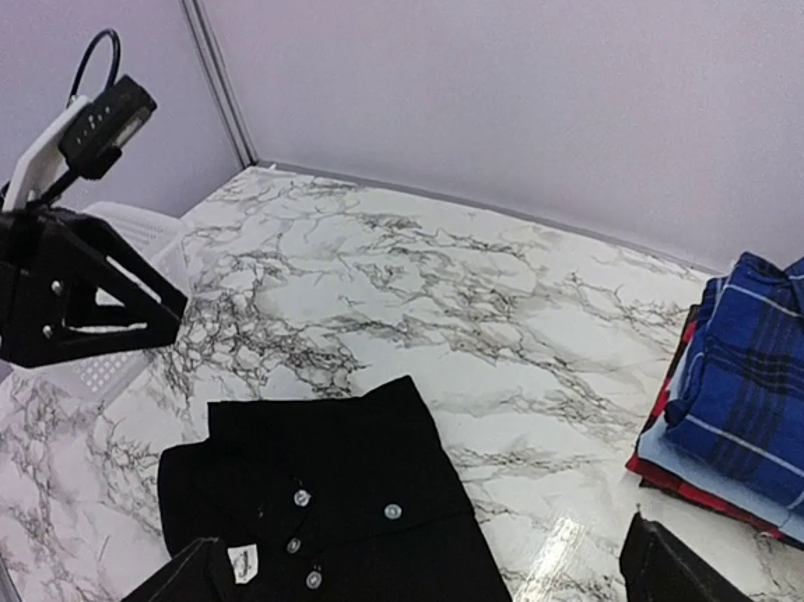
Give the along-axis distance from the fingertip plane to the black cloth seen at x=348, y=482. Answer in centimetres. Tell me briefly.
19.9 cm in the pointing direction.
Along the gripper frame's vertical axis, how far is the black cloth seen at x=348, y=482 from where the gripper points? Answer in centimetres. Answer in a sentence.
It's 16.9 cm down.
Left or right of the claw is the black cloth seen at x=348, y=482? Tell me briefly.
Easy: left.
